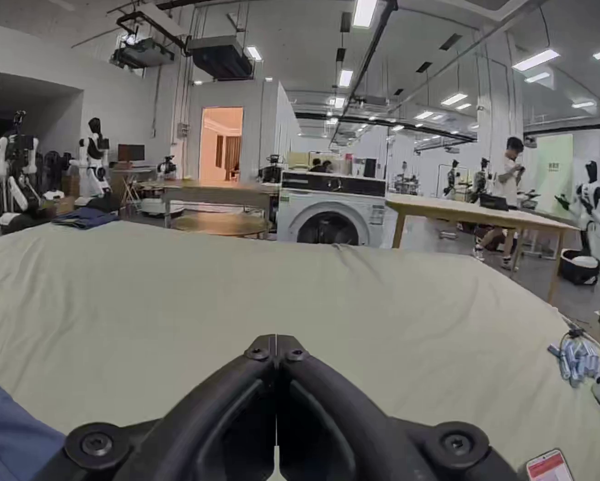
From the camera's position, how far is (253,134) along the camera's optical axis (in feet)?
19.523

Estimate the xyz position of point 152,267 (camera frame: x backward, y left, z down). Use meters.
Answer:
(-0.635, 0.401, 0.079)

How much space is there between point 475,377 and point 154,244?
96.0 cm

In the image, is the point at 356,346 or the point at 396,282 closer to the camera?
the point at 356,346

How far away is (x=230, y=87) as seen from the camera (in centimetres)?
564.6

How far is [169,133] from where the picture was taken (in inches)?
206.48

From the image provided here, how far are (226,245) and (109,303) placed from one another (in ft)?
1.715

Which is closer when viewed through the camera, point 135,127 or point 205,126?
point 135,127

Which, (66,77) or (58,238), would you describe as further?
(66,77)

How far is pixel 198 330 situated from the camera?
1.363 feet

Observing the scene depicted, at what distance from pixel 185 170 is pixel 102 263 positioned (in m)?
6.323

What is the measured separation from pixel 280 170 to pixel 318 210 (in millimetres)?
1501

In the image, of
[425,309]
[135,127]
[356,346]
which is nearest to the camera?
[356,346]

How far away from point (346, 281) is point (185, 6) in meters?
7.235

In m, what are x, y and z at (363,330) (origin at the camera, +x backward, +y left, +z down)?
(-0.469, -0.121, 0.169)

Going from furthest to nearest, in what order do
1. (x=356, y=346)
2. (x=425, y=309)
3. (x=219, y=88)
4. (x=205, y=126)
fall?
(x=205, y=126)
(x=219, y=88)
(x=425, y=309)
(x=356, y=346)

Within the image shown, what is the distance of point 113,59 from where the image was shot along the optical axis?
384.4cm

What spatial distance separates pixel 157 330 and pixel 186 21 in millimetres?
6940

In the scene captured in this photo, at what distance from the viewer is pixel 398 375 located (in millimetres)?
350

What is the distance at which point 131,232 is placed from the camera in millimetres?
925

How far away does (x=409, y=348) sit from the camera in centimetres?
41.5

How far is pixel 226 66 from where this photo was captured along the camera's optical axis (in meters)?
4.705

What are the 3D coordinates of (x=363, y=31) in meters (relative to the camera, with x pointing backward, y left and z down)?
(-5.864, -2.027, -6.016)
